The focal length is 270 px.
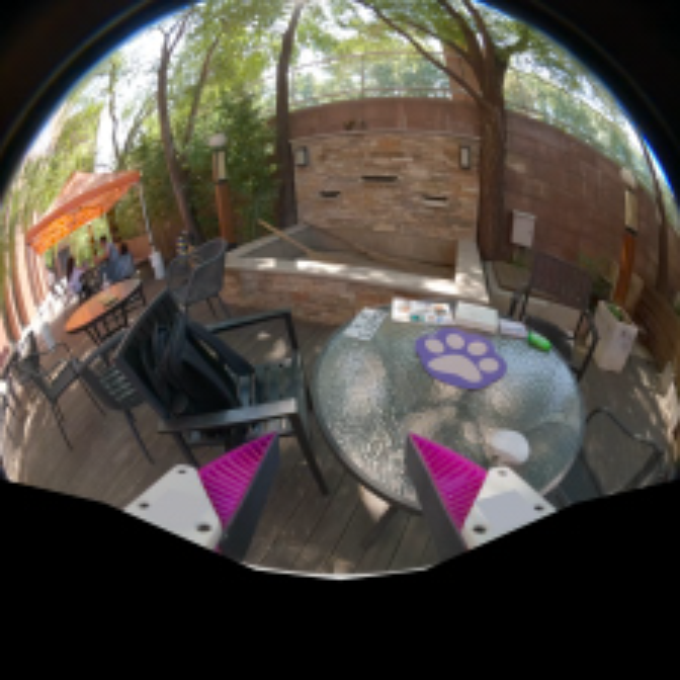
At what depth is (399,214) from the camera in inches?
124.88

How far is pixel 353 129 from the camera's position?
287.6 cm

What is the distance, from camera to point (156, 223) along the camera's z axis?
3.784 meters

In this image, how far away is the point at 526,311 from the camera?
7.146 feet

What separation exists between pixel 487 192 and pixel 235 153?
3.283 meters

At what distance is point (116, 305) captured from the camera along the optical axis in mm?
1227

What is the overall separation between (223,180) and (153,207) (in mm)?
2155

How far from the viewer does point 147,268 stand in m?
4.025

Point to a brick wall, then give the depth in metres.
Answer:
[396,168], 2.841 metres

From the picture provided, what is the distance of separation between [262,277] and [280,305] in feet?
0.982

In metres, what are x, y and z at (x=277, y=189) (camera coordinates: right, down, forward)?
(-0.912, -2.175, 3.356)

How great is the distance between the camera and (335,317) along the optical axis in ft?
7.091

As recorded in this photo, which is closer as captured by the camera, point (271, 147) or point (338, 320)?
point (338, 320)

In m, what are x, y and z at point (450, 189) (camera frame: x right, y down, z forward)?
(1.374, -1.861, 2.717)

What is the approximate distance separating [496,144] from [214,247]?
3.280m

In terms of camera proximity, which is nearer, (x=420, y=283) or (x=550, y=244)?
(x=420, y=283)

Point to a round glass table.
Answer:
[380,411]

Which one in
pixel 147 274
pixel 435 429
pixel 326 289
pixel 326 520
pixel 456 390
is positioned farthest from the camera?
pixel 147 274

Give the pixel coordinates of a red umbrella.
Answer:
[92, 207]

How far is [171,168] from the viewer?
116.65 inches
